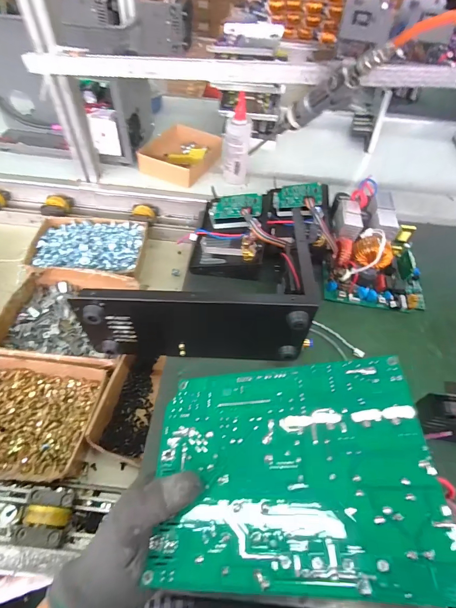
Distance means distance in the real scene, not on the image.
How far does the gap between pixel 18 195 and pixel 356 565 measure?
85.7 cm

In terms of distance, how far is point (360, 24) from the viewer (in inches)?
40.49

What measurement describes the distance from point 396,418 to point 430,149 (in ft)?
3.108

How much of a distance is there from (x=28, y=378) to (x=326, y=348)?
459 mm

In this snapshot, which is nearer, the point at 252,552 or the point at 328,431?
the point at 252,552

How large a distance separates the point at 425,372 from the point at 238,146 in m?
0.542

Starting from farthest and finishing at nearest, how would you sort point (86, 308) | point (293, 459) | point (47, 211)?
point (47, 211), point (86, 308), point (293, 459)

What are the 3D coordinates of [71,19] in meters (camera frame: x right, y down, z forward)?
(-0.575, -1.045, 1.171)

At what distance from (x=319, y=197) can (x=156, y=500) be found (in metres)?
0.583

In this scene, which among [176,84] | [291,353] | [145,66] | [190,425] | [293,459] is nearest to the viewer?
[293,459]

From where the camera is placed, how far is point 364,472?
247 millimetres

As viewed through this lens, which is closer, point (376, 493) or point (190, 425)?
point (376, 493)

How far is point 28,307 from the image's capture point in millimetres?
560

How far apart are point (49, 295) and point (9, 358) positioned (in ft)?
0.458

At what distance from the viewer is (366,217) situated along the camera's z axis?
1.980ft

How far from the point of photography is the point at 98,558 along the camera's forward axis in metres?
0.248

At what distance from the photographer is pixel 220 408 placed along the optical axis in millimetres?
316

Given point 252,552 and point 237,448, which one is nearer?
point 252,552

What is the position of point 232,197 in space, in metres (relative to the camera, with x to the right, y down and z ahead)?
(0.009, -0.210, 0.626)

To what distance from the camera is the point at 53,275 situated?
1.933 ft

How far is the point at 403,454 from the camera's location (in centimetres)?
24.5

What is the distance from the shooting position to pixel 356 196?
1.892ft

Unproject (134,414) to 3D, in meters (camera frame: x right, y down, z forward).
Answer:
(-0.143, 0.169, 0.488)
